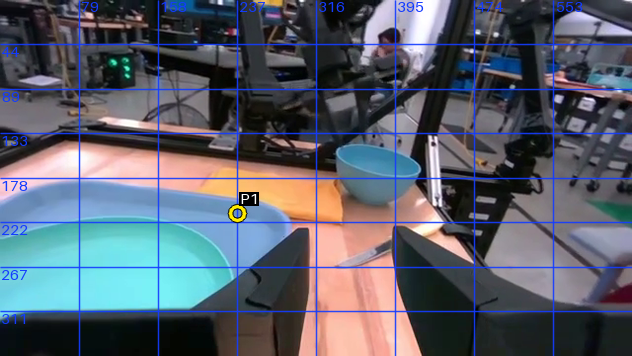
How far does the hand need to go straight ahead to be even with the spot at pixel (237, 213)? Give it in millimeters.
323

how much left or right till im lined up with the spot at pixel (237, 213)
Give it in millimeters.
129 to the left

